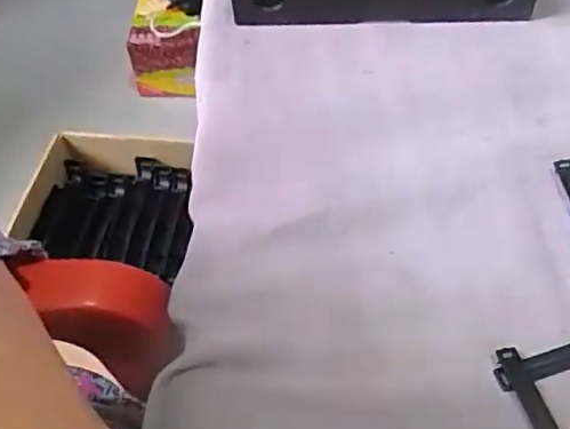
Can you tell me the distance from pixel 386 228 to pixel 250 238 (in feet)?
0.226

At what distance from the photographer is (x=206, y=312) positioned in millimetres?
303

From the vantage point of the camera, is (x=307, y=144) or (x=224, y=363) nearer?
(x=224, y=363)

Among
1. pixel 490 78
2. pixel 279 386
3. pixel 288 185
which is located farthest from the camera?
pixel 490 78

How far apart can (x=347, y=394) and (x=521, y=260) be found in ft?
0.357

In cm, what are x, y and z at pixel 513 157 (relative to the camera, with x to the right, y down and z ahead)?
(12.5, -3.1, 34.7)

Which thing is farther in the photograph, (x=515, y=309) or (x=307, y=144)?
(x=307, y=144)

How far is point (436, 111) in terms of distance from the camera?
0.369 m

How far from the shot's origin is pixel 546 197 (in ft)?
1.076

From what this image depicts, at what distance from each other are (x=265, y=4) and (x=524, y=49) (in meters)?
0.168

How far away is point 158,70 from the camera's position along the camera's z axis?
1104mm

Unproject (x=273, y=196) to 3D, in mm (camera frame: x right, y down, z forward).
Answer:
(-6, -10, 343)

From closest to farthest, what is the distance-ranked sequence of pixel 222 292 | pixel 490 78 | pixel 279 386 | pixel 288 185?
pixel 279 386 < pixel 222 292 < pixel 288 185 < pixel 490 78

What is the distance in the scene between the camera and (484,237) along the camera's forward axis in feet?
1.049

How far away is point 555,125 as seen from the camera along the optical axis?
1.164 ft

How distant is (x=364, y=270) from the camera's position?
0.315 metres

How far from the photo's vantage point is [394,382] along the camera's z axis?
11.05 inches

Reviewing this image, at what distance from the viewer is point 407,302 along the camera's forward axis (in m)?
0.305

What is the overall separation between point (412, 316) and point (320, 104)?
14.9cm

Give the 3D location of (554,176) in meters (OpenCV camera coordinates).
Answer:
(0.141, -0.020, 0.333)

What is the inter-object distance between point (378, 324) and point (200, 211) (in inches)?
4.44

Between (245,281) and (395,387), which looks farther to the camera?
(245,281)

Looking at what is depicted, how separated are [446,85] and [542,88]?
0.184 feet
